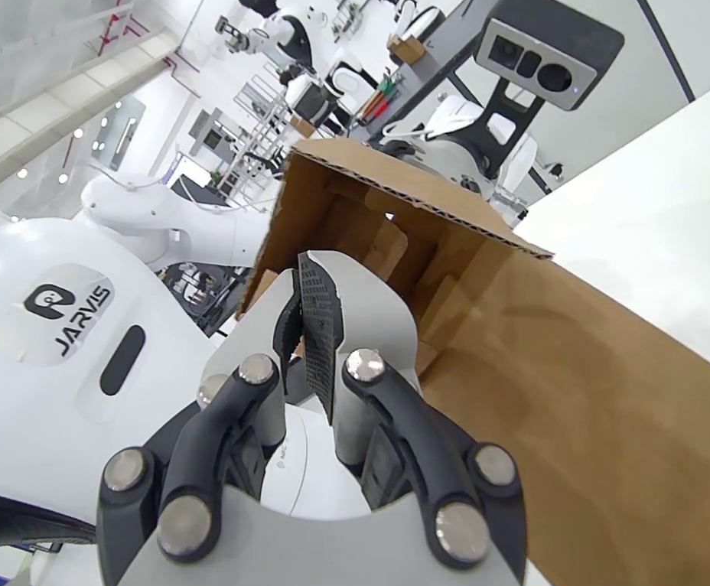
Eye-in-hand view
[INFO] depth to point (x=277, y=29): 172.6 centimetres
[INFO] distance camera to the table at pixel (x=698, y=176): 49.7 centimetres
[INFO] point (x=366, y=371) or point (x=398, y=147) in front: point (x=366, y=371)
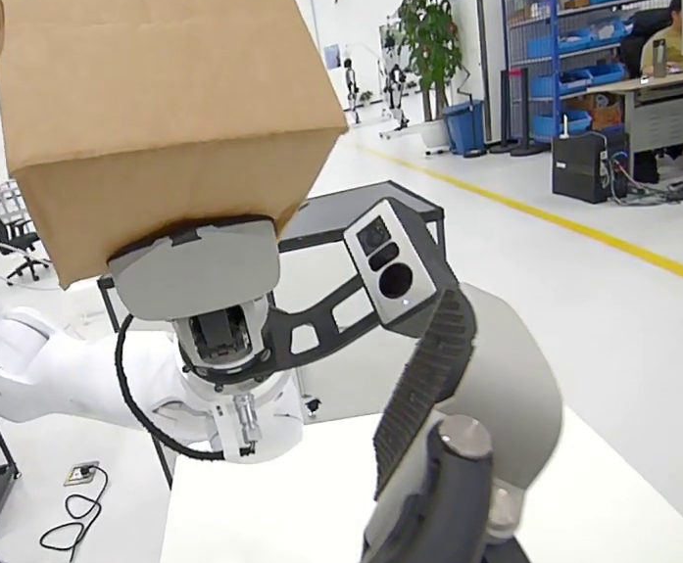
[INFO] depth to the carton at pixel (x=151, y=54): 10.5 centimetres
[INFO] distance camera to point (x=74, y=49): 9.8 centimetres
[INFO] point (x=673, y=97) or point (x=432, y=179) in front: point (x=673, y=97)
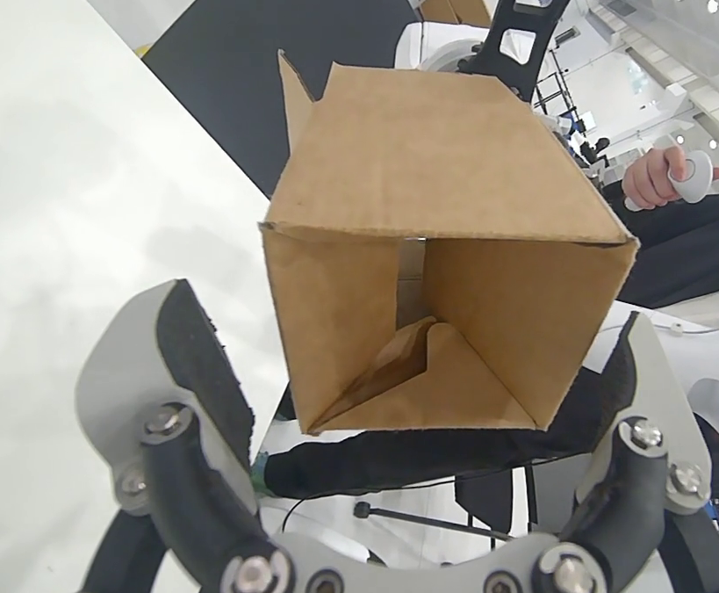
[INFO] depth to point (x=98, y=392): 8.3 centimetres
[INFO] distance camera to point (x=0, y=19): 43.7 centimetres
[INFO] point (x=319, y=44) or point (x=308, y=292) in front: point (x=308, y=292)
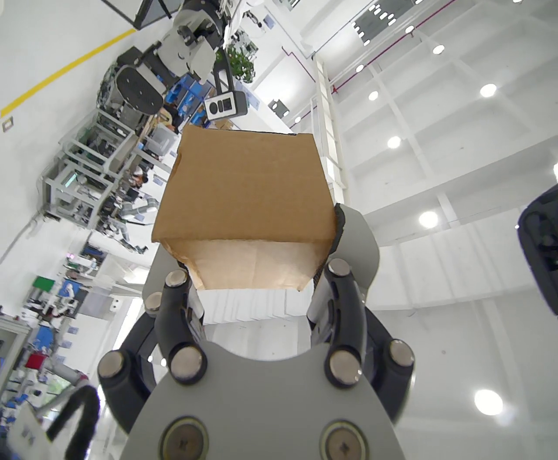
[INFO] depth to the carton at pixel (x=243, y=196): 9.9 centimetres
[INFO] distance camera to point (x=412, y=33): 511.3 centimetres
[INFO] point (x=278, y=100) or point (x=421, y=254) in front: point (x=421, y=254)
